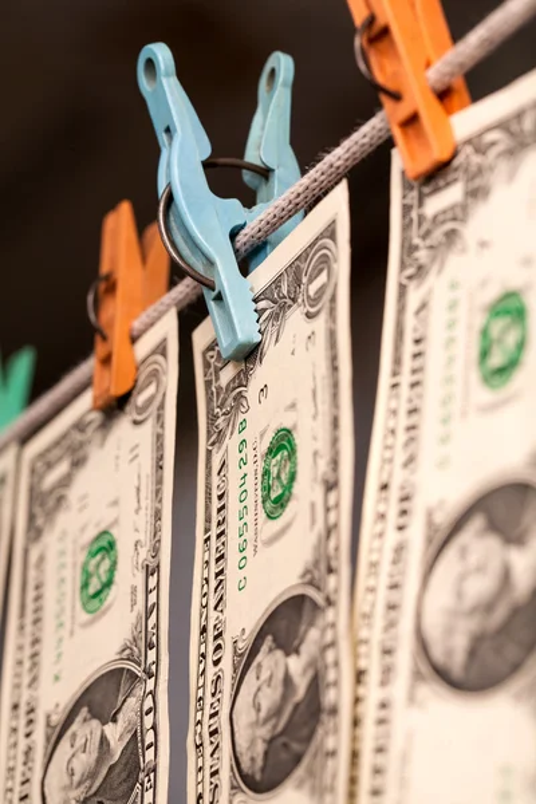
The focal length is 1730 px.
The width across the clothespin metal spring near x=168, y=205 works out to 2.2 centimetres.
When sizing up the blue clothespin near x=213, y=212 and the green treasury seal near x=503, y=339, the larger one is the blue clothespin.
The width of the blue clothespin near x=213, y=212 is 2.6 centimetres.
